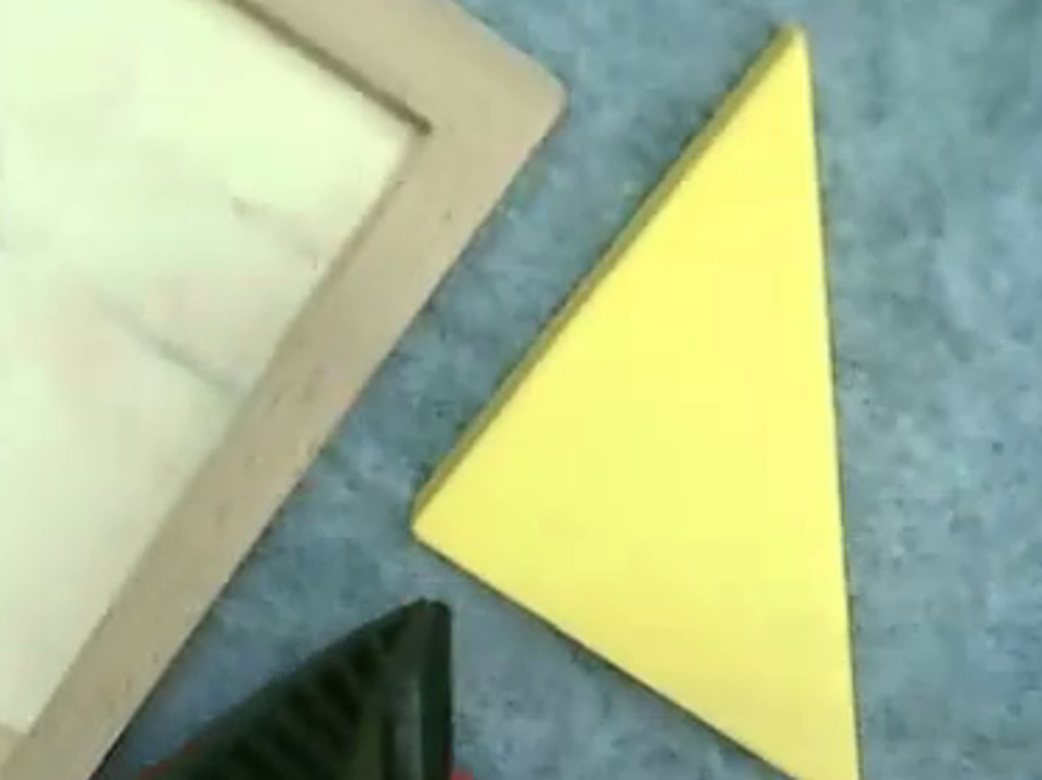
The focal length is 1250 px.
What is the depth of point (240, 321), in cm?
14.0
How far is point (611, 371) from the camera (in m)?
0.134
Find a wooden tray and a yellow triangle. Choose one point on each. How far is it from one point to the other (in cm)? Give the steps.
Wooden tray: at (45, 165), depth ≈ 13.4 cm
Yellow triangle: at (642, 488), depth ≈ 14.0 cm
Difference across the image ≈ 7.3 cm
Depth difference = 14.0 − 13.4 = 0.6 cm
Distance = √(difference across the image² + depth difference²) = √(7.3² + 0.6²) = 7.3 cm
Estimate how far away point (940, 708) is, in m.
0.163
